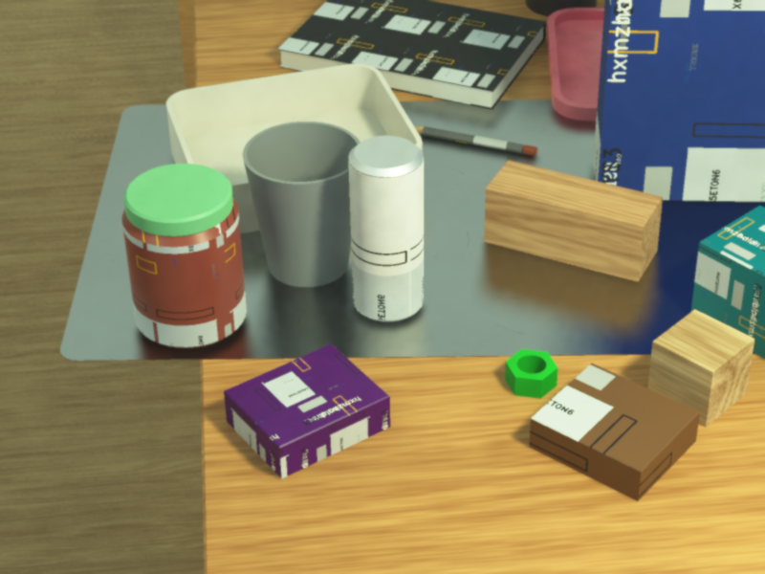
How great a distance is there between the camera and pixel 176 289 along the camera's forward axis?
1.14 m

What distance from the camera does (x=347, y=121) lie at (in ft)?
4.70

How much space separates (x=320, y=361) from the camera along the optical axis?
1119 mm

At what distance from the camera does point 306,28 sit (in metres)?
1.54

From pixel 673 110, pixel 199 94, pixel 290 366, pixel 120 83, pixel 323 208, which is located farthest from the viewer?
pixel 120 83

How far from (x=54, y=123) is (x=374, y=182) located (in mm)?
2166

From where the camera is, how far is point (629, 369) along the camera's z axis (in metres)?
1.15

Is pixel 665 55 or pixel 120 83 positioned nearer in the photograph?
pixel 665 55

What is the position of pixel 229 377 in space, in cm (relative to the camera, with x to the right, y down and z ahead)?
(-10.9, 6.5, 115.1)

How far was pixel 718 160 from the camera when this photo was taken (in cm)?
130.0

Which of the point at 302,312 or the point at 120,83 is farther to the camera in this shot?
the point at 120,83

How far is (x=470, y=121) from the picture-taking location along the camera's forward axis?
4.703 ft

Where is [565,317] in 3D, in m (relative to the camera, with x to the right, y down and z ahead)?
(0.136, 0.022, 1.201)

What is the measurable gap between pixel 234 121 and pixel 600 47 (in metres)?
0.37

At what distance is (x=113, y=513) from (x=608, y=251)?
124.7cm

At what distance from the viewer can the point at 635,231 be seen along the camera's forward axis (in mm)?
1209

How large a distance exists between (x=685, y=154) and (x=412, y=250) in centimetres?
27.1
